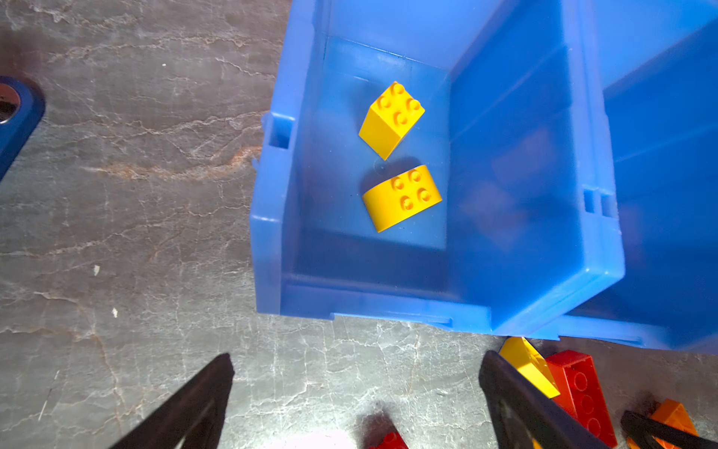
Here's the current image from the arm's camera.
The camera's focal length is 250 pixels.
(1) Which has less clearance from the photo's bottom edge, the yellow brick at (517, 351) or the yellow lego at (395, 113)?
Solution: the yellow brick
(2) Is it true or false that the yellow brick at (517, 351) lies on the side of the yellow lego at (395, 113) opposite the left?
Solution: true
(3) Looking through the back of a transparency of this image, is the yellow brick at (517, 351) on the left or right of the yellow lego at (395, 113)?
Solution: left
